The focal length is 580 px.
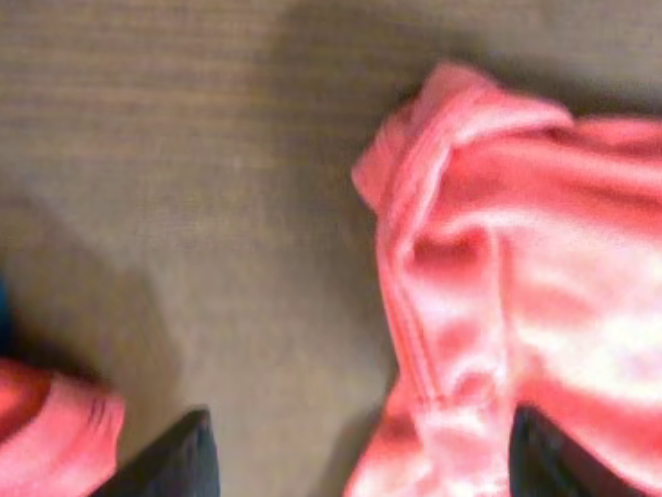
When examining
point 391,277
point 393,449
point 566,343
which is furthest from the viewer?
point 393,449

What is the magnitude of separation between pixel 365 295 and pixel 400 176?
5.9 centimetres

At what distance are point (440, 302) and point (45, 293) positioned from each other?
0.132m

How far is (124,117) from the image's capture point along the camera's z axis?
0.187 meters

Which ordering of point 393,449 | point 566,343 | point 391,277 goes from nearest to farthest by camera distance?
point 391,277, point 566,343, point 393,449

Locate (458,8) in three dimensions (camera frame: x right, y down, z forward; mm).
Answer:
(41, -77, 181)

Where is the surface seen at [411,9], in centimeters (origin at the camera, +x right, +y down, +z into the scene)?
(2.6, -7.5, 18.0)

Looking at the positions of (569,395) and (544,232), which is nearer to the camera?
(544,232)

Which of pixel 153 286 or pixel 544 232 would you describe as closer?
pixel 544 232

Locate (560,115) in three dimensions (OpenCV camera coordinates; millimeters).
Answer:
(71, -41, 174)

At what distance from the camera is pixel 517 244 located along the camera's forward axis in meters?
0.175

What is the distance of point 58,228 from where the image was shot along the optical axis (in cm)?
19.6

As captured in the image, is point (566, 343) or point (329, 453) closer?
point (566, 343)

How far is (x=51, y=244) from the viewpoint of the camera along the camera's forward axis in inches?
7.76

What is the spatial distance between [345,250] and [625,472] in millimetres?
125

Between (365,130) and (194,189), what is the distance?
0.194ft

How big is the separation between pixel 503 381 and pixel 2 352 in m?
0.164

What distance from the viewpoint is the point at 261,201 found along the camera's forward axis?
196 millimetres

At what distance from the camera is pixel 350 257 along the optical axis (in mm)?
203

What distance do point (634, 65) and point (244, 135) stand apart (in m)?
0.132

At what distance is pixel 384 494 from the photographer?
0.218 metres

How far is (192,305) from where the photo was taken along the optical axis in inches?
8.08

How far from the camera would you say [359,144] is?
19.2 centimetres
